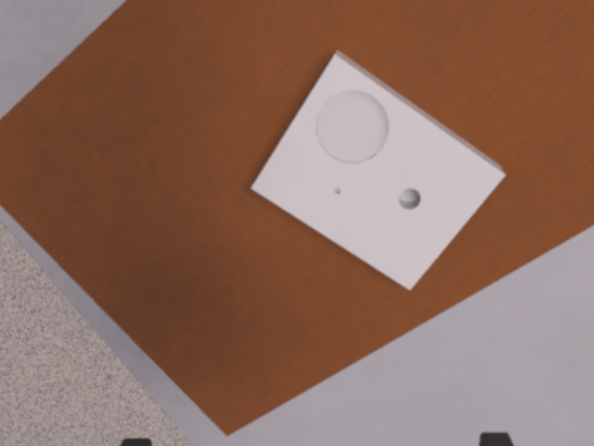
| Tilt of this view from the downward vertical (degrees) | 22 degrees |
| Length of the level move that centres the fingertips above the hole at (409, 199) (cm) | 4 cm |
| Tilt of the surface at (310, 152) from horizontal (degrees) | 0 degrees |
